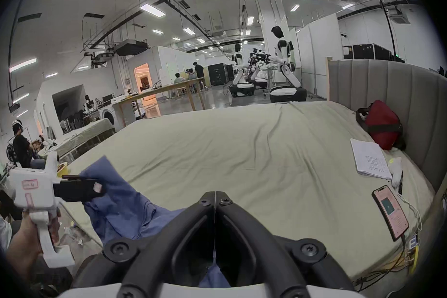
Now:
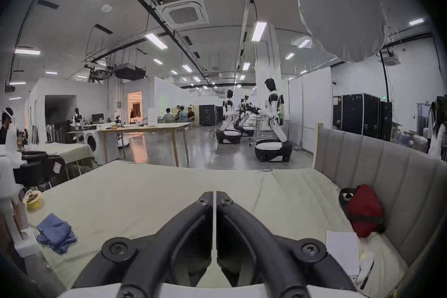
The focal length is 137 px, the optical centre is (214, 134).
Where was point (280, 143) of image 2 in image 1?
[294, 88]
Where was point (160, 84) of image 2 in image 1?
[164, 52]
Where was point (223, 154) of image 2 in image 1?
[239, 105]
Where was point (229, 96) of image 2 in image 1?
[237, 50]
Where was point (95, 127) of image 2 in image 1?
[109, 102]
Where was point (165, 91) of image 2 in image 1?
[171, 59]
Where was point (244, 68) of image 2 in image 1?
[248, 23]
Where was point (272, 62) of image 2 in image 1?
[277, 13]
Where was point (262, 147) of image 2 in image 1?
[276, 93]
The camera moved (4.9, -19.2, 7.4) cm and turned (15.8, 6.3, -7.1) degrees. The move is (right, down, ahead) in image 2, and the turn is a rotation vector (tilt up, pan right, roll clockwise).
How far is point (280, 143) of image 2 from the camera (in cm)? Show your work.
In image 1: (294, 88)
Lens distortion: too large to triangulate
Depth ≈ 232.1 cm
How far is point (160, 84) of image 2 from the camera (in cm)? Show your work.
In image 1: (164, 52)
Lens distortion: too large to triangulate
Depth ≈ 710.2 cm
